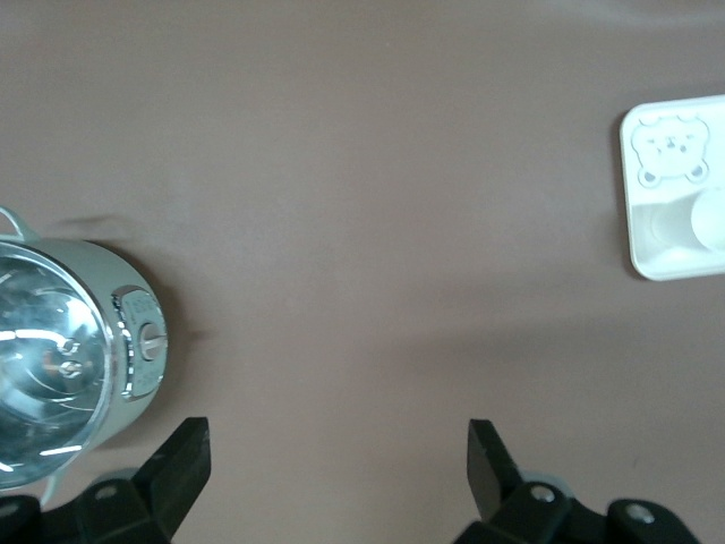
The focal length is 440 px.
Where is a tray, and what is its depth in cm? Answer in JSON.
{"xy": [657, 234], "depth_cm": 55.1}
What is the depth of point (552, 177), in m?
0.557
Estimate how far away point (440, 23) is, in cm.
54.6
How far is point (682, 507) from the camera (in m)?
0.579
